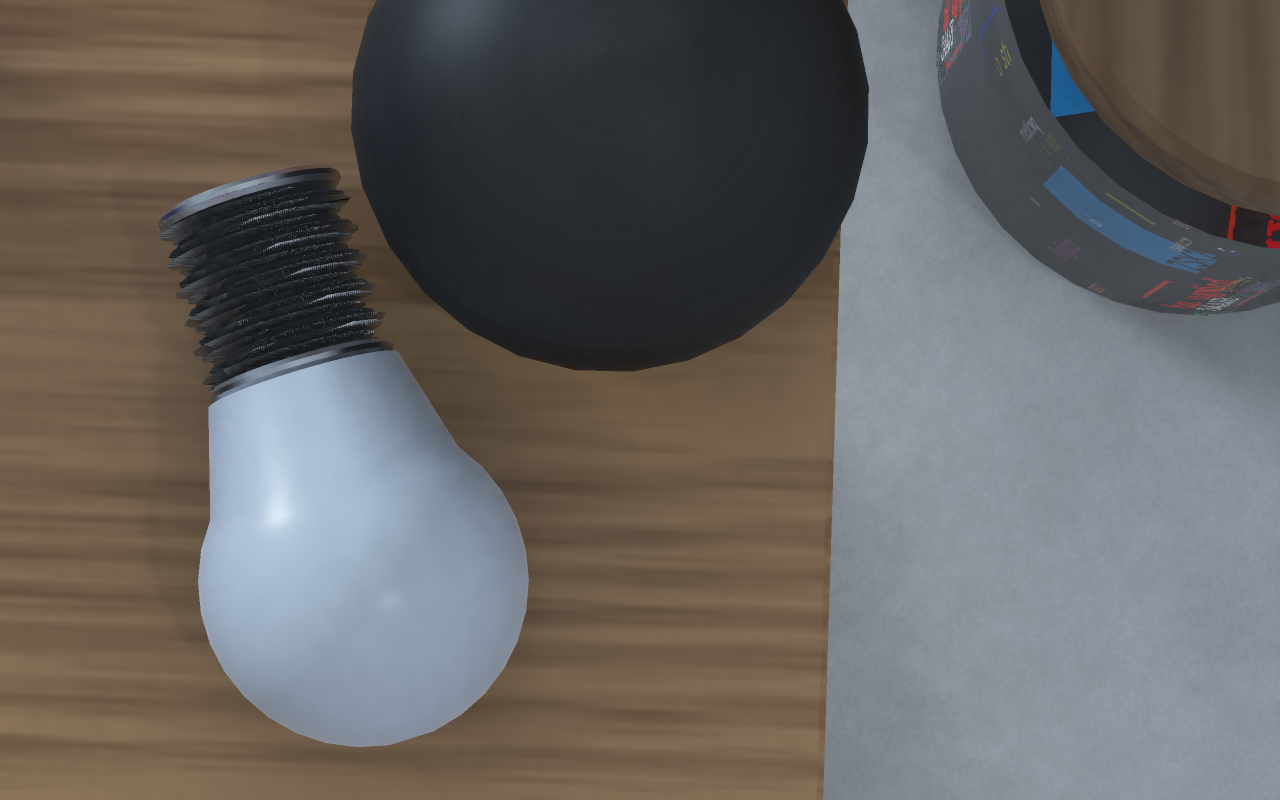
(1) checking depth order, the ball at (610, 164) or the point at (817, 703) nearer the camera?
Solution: The ball at (610, 164).
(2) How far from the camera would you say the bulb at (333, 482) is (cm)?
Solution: About 40.1 cm.
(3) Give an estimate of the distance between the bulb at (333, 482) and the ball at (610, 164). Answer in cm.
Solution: About 5.6 cm.
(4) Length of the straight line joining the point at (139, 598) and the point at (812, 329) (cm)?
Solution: About 10.0 cm.
